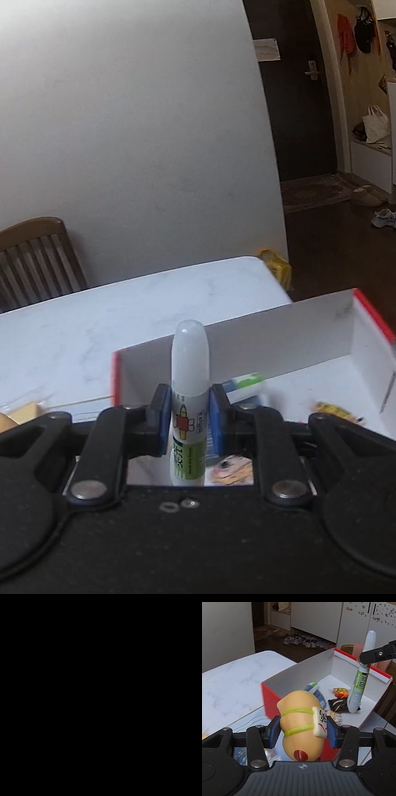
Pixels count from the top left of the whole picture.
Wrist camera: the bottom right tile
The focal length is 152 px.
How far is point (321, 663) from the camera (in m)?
0.462
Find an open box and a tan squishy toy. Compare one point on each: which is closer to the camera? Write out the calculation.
Open box: pixel (298, 673), depth: about 39.9 cm
Tan squishy toy: pixel (302, 726), depth: about 12.5 cm
Depths: 12.5 < 39.9
Closer: tan squishy toy
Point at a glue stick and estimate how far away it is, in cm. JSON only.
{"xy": [360, 679], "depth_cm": 22.8}
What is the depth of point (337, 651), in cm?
46.6
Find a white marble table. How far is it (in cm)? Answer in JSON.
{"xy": [203, 689], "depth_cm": 43.2}
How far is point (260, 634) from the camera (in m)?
2.691
